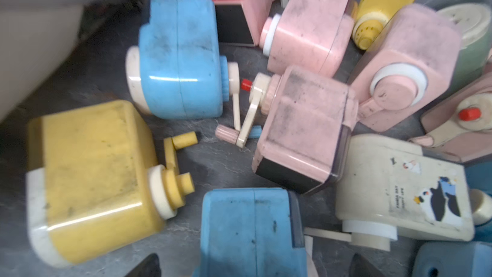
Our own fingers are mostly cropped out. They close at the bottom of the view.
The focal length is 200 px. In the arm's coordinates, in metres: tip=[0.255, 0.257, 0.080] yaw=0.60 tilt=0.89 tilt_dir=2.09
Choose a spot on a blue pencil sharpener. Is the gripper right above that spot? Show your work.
Blue pencil sharpener: at (250, 225)
Spot straight below the gripper: (253, 268)
Gap right in the image ≈ -0.001 m
Gap up in the image ≈ 0.018 m
Image right, in the arm's axes = (cos(yaw), sin(yaw)) = (cos(0.60), sin(0.60)) = (0.825, 0.565)
Image up, in the arm's axes = (-sin(yaw), cos(yaw)) = (-0.565, 0.825)
Move = gap right * image right + gap up * image up = -0.001 * (0.825, 0.565) + 0.018 * (-0.565, 0.825) = (-0.011, 0.014) m
New position = tip + move = (0.255, 0.257) + (-0.011, 0.014) = (0.244, 0.271) m
Distance to move = sqrt((-0.011)^2 + 0.014^2) = 0.018 m
Lined up (within 0.02 m)? 0.018 < 0.02, so yes
